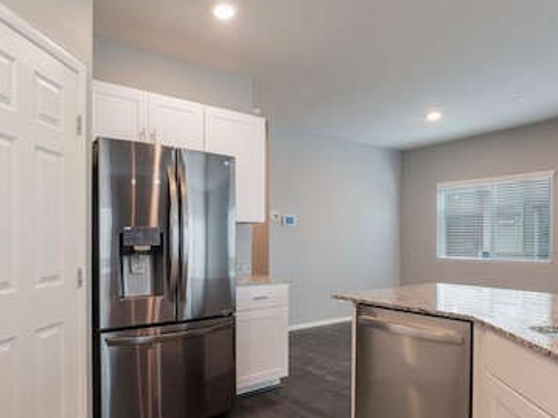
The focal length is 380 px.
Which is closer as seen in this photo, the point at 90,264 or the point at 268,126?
the point at 90,264

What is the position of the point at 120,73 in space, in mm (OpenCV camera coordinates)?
(-1252, -1039, 3033)

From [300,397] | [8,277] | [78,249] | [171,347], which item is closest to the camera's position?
[8,277]

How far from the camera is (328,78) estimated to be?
12.7 feet

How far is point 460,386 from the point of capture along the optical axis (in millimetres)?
1761

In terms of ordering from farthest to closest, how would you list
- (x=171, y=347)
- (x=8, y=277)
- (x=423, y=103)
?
(x=423, y=103) → (x=171, y=347) → (x=8, y=277)

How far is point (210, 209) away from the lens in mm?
2641

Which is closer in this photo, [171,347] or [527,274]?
[171,347]

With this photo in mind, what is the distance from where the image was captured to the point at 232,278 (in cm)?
275

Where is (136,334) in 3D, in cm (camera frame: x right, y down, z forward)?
(-87, 76, 218)

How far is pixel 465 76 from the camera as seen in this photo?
3.91 m

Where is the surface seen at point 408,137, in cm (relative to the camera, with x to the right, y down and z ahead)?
(191, -104, 614)

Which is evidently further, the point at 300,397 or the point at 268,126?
the point at 268,126

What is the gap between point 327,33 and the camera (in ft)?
9.99

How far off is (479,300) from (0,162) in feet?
7.89

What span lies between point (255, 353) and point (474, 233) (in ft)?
14.4

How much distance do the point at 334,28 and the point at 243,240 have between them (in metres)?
1.88

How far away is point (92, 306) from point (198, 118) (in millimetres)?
1661

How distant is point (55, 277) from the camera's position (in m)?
1.74

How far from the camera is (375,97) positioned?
4.40 metres

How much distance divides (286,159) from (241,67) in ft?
6.54

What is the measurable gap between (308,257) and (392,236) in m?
2.00

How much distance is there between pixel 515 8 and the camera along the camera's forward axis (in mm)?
2803
